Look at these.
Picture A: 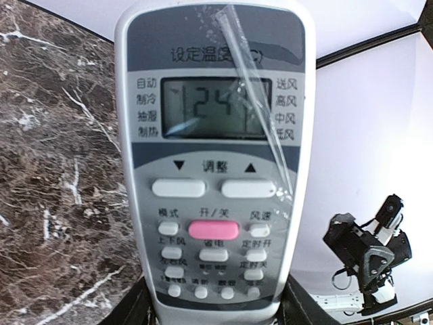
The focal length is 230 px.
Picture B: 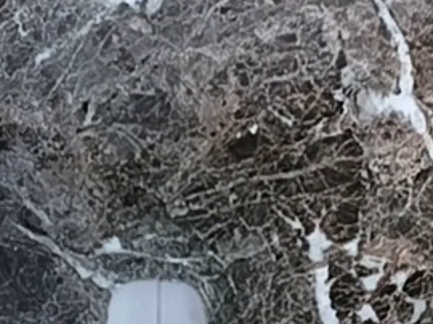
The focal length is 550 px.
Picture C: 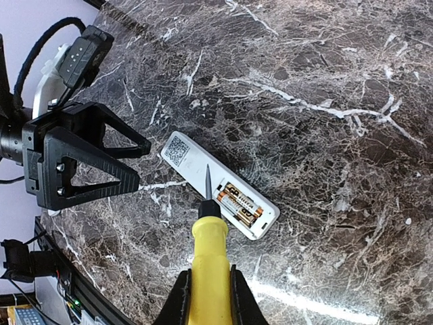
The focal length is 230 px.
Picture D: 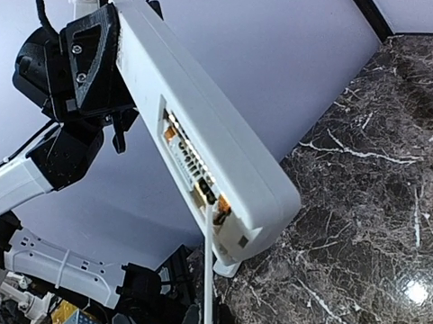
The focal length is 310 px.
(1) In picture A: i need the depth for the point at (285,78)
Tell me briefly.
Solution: About 53 millimetres.
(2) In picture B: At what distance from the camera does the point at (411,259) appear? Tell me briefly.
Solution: 178 millimetres.
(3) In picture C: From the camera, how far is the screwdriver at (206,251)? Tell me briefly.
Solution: 98 millimetres, roughly.
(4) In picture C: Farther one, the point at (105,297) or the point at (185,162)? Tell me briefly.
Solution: The more distant is the point at (105,297).
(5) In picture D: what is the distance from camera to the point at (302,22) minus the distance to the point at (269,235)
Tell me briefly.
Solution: Roughly 521 millimetres farther from the camera.
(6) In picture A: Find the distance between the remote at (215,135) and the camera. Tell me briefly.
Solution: Depth: 58 millimetres.
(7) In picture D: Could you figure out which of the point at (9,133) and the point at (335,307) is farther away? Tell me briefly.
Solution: The point at (9,133).
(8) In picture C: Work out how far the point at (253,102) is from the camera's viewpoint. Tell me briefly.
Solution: I'd estimate 240 millimetres.
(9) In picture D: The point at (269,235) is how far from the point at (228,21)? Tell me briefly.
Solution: Estimated: 571 millimetres.
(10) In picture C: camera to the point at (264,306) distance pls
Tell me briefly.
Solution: Estimated at 196 millimetres.
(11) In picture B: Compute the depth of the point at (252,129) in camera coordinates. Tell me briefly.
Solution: Maybe 202 millimetres.
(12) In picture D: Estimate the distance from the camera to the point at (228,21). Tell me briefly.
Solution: About 571 millimetres from the camera.
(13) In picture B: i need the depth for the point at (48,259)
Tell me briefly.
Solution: 216 millimetres or so.
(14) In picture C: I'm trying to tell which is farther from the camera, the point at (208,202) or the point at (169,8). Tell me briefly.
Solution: Probably the point at (169,8).
